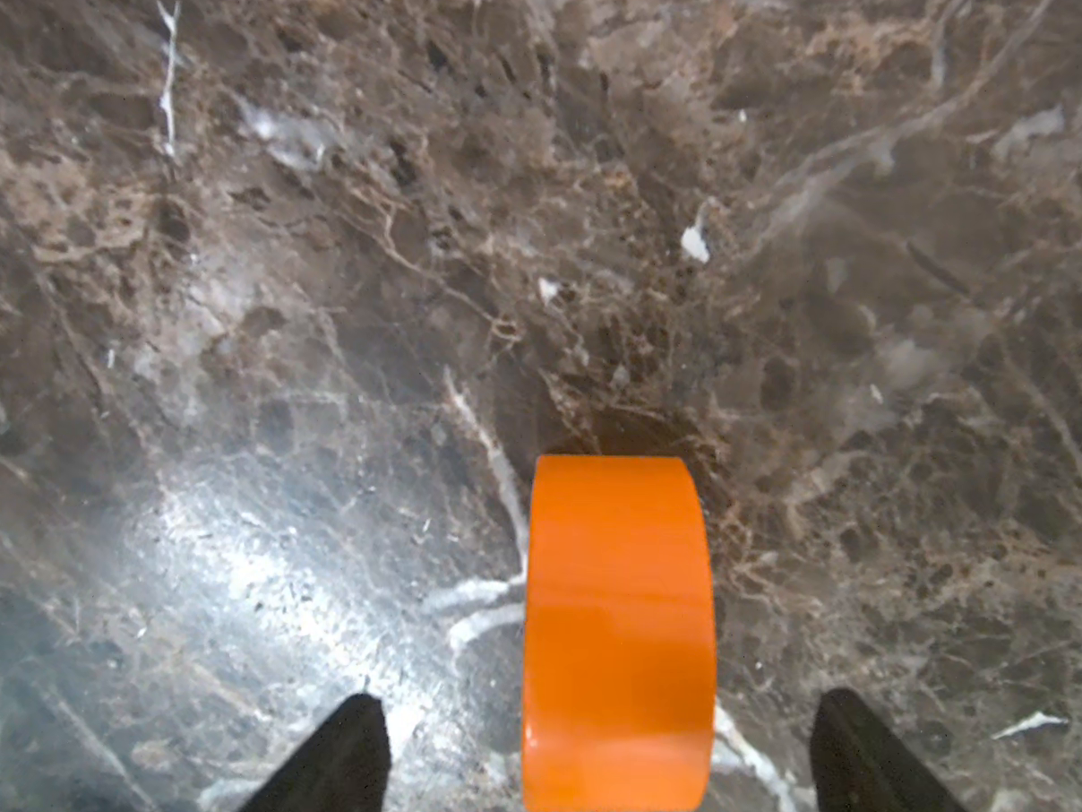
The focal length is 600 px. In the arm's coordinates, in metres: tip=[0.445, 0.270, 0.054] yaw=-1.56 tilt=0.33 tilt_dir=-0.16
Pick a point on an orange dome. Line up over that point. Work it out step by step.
Orange dome: pixel (617, 637)
Where the gripper would land: (603, 725)
Error right in the picture ≈ 0.002 m
Error up in the picture ≈ 0.013 m
Picture right, in the arm's axes = (cos(yaw), sin(yaw)) = (cos(-1.56), sin(-1.56)) = (0.011, -1.000)
Picture up, in the arm's axes = (-sin(yaw), cos(yaw)) = (1.000, 0.011)
Move = error right × picture right + error up × picture up = 0.002 × (0.011, -1.000) + 0.013 × (1.000, 0.011) = (0.013, -0.002) m
Target = tip + move = (0.445, 0.270) + (0.013, -0.002) = (0.458, 0.268) m
Length of the move = √(0.013² + (-0.002)²) = 0.013 m
Already lined up (within 0.02 m)? 0.013 < 0.02, so yes
